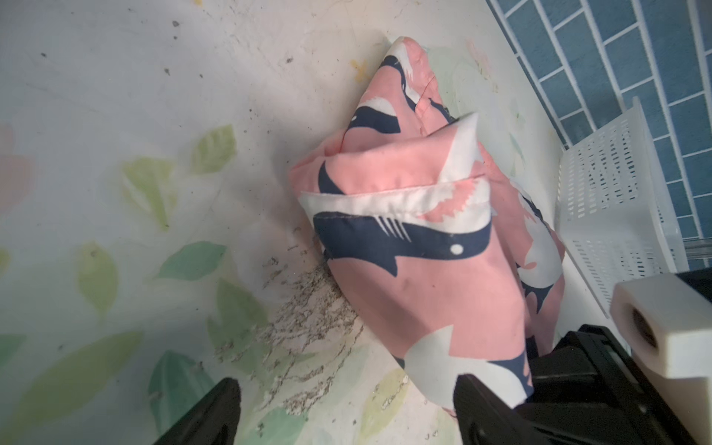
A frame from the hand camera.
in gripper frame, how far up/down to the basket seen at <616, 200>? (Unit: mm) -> 24 millimeters down.
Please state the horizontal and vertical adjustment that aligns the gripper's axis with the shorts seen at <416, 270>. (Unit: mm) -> 29 millimeters right, 27 millimeters up.
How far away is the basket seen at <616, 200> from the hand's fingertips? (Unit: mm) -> 436 millimeters.
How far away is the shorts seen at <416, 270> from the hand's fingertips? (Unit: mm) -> 47 millimeters.
